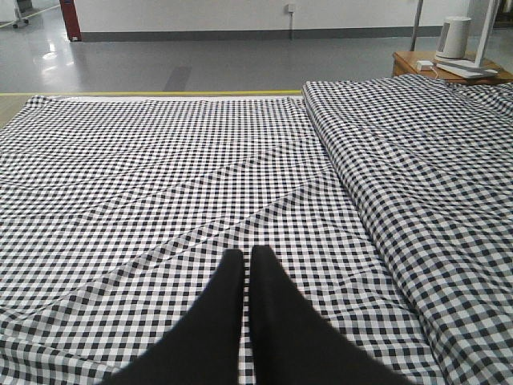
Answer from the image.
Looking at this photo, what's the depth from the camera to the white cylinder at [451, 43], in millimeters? Approx. 1877 mm
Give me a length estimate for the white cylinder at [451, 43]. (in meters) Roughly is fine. Approx. 0.19 m
